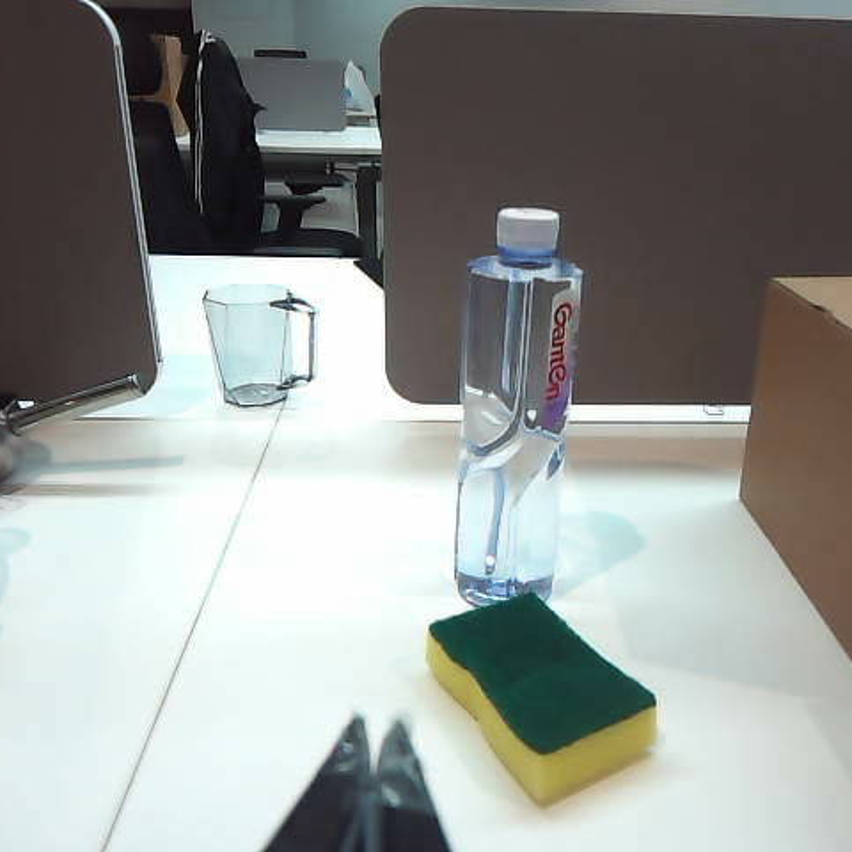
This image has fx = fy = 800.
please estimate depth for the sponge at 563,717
approx. 366 mm
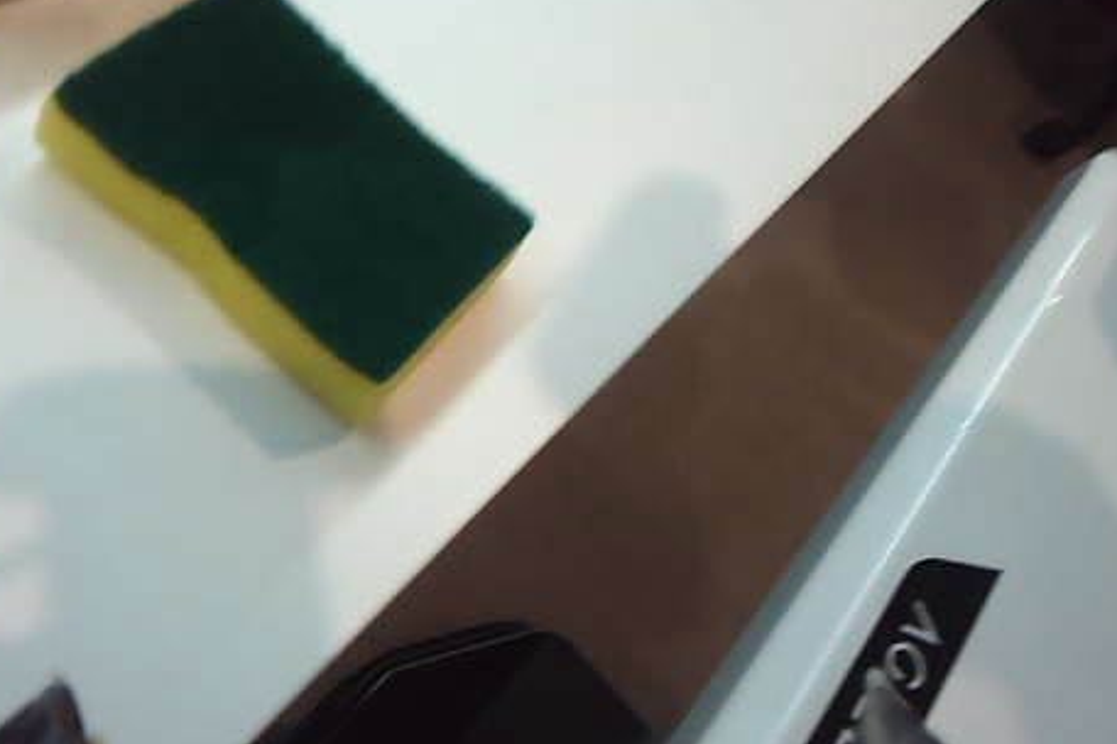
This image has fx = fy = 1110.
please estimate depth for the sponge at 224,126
approx. 271 mm
